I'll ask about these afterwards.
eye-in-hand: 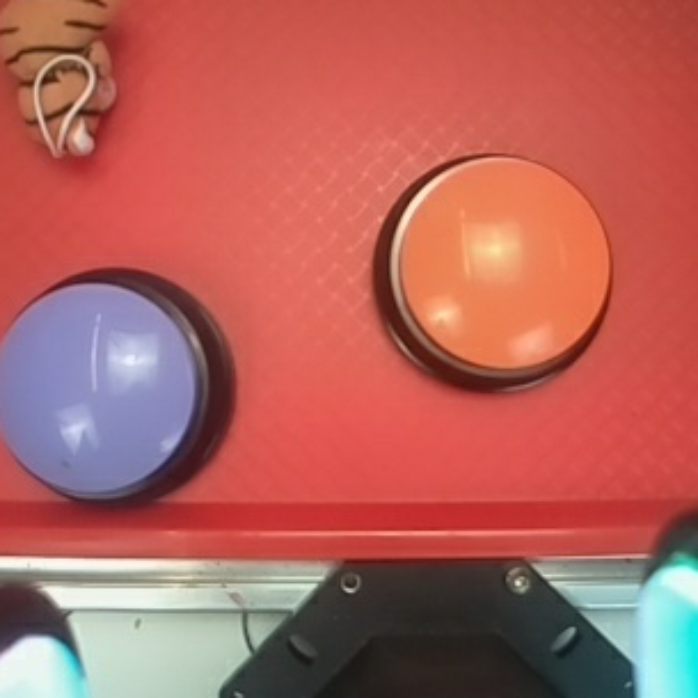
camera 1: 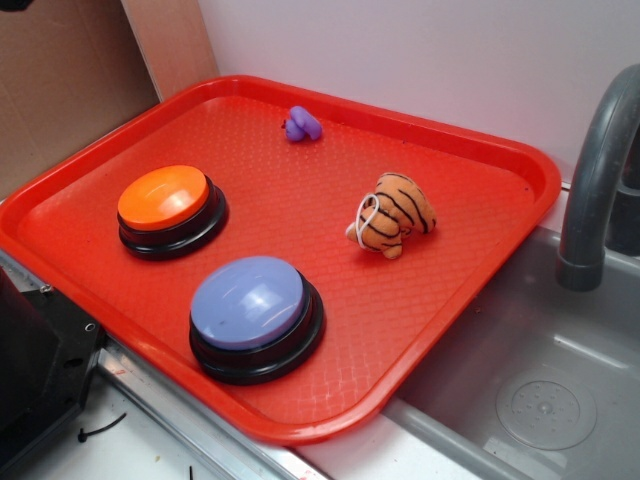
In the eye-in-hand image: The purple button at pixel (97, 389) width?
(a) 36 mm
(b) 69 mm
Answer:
(b) 69 mm
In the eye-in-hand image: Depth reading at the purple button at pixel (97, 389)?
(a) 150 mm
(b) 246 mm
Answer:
(b) 246 mm
